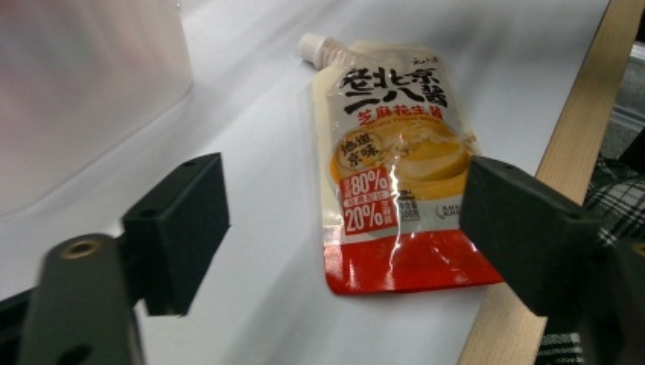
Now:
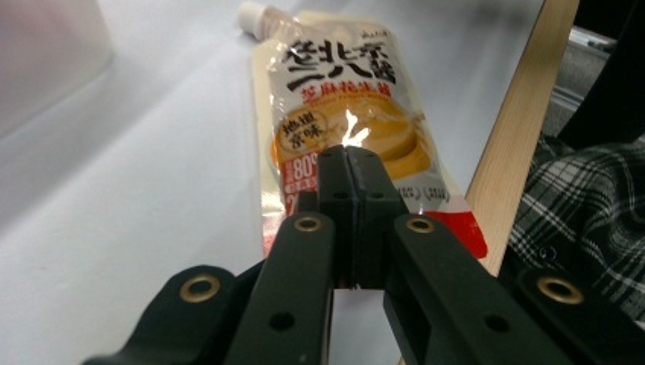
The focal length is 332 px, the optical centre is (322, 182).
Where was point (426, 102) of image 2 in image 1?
[476, 124]
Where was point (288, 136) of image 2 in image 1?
[346, 155]
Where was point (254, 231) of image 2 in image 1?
[315, 241]
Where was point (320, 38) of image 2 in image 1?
[374, 66]
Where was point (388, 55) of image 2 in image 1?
[439, 80]
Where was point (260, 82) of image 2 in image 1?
[320, 106]
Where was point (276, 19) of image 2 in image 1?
[334, 49]
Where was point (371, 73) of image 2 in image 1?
[424, 97]
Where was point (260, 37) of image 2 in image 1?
[319, 65]
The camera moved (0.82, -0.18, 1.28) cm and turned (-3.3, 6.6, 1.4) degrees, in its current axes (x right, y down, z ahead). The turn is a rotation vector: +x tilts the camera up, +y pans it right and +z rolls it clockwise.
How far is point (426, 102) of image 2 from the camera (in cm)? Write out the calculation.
Match in image 1: (476, 124)
Lens distortion: small
With the camera's turn undone = (476, 124) rotated by (3.3, -6.6, -1.4) degrees = (432, 104)
Parallax in x = 432 - 426 = 6 px, too small to triangulate
Depth by eye ≈ 19.2 cm
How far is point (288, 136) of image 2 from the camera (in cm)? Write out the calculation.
Match in image 1: (346, 155)
Lens distortion: small
With the camera's turn undone = (346, 155) rotated by (3.3, -6.6, -1.4) degrees = (307, 136)
Parallax in x = 307 - 288 = 19 px
Pixels from centre = 307 - 322 = -15 px
Depth = (focal length · move right - pixels from centre · move ahead) / parallax = (332 · 0.82 - (-15) · 1.28) / 19 = (272.24 - (-19.2)) / 19 = 291.44 / 19 = 15.3 cm
